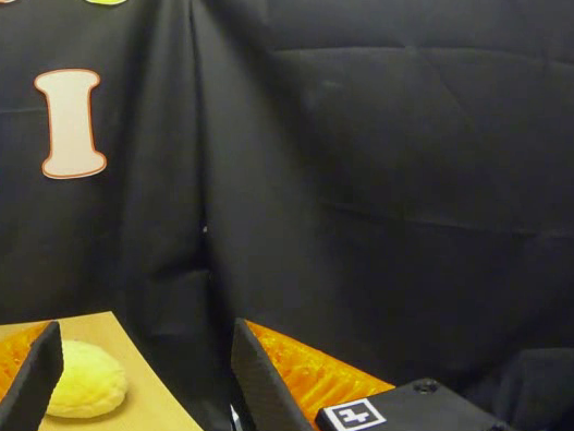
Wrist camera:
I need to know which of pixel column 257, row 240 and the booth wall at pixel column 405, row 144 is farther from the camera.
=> pixel column 257, row 240
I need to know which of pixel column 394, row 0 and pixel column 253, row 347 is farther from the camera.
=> pixel column 394, row 0
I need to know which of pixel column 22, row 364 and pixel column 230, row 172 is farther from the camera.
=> pixel column 230, row 172
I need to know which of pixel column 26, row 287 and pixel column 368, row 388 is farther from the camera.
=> pixel column 26, row 287
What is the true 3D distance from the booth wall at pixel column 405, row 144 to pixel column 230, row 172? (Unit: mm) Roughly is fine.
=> around 406 mm
